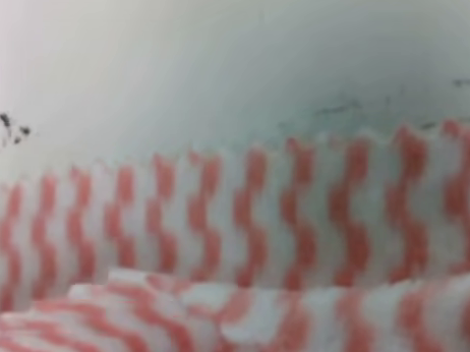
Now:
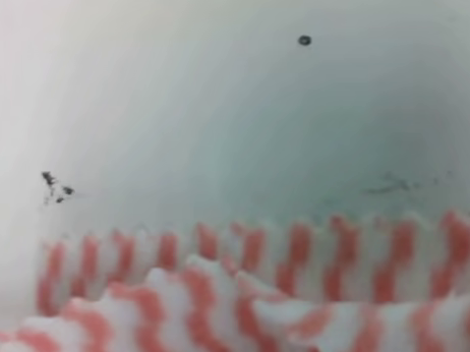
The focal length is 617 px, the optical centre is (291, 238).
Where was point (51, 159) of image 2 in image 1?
[7, 100]
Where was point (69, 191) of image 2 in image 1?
[27, 131]
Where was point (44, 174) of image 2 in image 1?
[1, 116]
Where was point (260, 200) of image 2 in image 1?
[216, 128]
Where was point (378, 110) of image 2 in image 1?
[331, 27]
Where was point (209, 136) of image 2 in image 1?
[162, 66]
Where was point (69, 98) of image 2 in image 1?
[23, 37]
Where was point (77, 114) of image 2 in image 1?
[32, 53]
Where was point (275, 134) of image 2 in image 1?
[228, 59]
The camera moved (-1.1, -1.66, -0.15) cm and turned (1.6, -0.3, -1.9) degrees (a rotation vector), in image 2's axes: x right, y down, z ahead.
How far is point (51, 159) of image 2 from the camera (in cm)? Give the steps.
Match in image 1: (7, 100)
Lens distortion: small
Without the rotation = (7, 100) rotated by (-1.6, 0.3, 1.9) degrees = (17, 109)
Disparity in y = 109 − 159 = -50 px
Pixels from centre = 109 − 238 = -129 px
Depth = (focal length × move down − pixels from centre × move ahead) ÷ disparity = (617 × (-1.66) − (-129) × (-0.15)) ÷ (-50) = (-1024.22 − 19.35) ÷ (-50) = -1043.57 ÷ (-50) = 20.9 cm
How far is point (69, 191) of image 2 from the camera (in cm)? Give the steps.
Match in image 1: (27, 131)
Lens distortion: small
Without the rotation = (27, 131) rotated by (-1.6, 0.3, 1.9) degrees = (35, 140)
Disparity in y = 140 − 191 = -51 px
Pixels from centre = 140 − 238 = -98 px
Depth = (focal length × move down − pixels from centre × move ahead) ÷ disparity = (617 × (-1.66) − (-98) × (-0.15)) ÷ (-51) = (-1024.22 − 14.7) ÷ (-51) = -1038.92 ÷ (-51) = 20.4 cm
